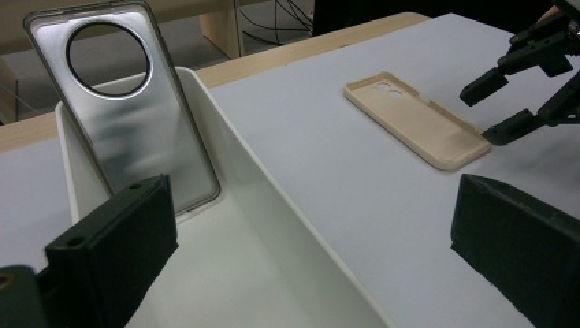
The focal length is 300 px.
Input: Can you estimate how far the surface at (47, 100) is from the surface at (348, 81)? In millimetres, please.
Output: 1824
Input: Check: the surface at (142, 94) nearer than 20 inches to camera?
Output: Yes
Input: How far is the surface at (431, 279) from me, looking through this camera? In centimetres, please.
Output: 21.6
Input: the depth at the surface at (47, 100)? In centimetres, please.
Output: 157.9
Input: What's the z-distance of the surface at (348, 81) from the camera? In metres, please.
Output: 0.411
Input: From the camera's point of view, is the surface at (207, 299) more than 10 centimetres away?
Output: Yes
